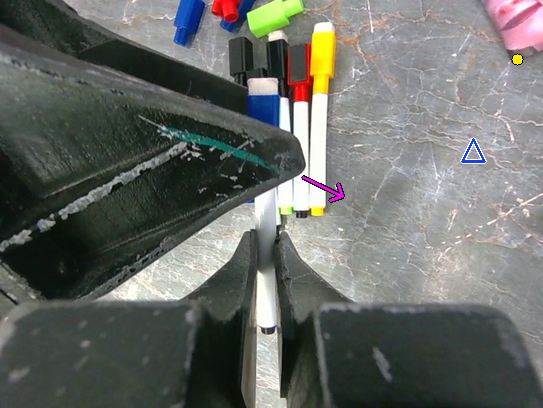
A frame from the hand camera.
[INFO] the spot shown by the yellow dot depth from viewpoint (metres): 0.163
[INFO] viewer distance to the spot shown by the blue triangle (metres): 0.174
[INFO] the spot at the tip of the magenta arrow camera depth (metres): 0.201
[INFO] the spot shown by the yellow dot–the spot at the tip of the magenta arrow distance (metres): 0.110
